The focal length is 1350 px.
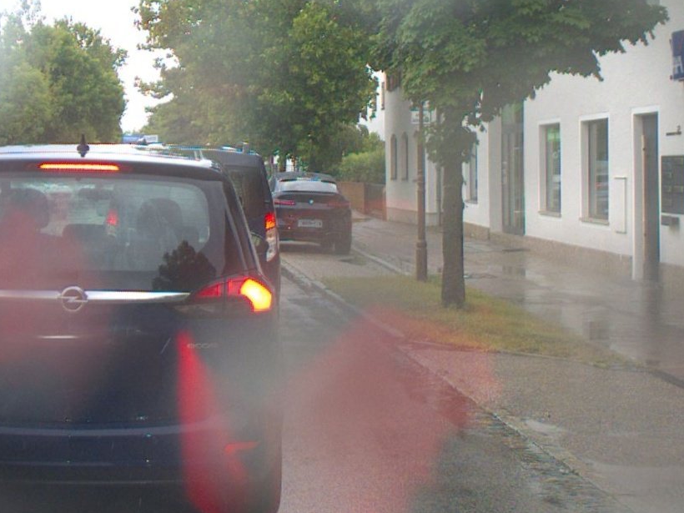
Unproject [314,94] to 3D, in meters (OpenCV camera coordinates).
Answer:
(-0.82, -4.60, 40.22)

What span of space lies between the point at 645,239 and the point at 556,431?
12639 mm

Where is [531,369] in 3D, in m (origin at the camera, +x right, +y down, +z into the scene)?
(1.53, 0.87, 11.27)

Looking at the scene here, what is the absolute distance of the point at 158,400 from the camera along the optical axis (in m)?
5.29

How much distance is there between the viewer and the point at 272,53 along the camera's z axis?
3868cm

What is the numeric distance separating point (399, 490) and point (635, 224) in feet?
17.2

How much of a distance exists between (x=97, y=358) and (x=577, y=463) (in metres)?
3.37

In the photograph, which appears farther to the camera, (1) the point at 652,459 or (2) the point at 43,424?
(1) the point at 652,459

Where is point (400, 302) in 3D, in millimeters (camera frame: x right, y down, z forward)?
(663, 497, 15706)

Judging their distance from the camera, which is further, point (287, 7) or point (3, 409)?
point (287, 7)

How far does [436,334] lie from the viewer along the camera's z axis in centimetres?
1309

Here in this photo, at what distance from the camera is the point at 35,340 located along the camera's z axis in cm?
518

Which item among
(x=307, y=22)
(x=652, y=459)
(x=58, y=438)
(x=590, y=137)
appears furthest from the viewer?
(x=307, y=22)

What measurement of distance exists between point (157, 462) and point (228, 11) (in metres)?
36.3

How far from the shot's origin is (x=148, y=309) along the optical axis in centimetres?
527

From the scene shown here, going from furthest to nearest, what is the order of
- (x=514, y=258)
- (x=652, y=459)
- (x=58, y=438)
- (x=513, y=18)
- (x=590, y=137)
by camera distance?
1. (x=514, y=258)
2. (x=590, y=137)
3. (x=513, y=18)
4. (x=652, y=459)
5. (x=58, y=438)

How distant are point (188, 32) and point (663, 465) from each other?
3342cm

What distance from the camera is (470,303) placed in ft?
50.5

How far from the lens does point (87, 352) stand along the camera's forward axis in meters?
5.25

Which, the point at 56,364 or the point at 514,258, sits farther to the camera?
the point at 514,258

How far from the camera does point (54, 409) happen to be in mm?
5182

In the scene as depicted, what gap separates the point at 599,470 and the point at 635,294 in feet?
36.6

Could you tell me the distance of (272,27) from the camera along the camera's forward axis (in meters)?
41.2
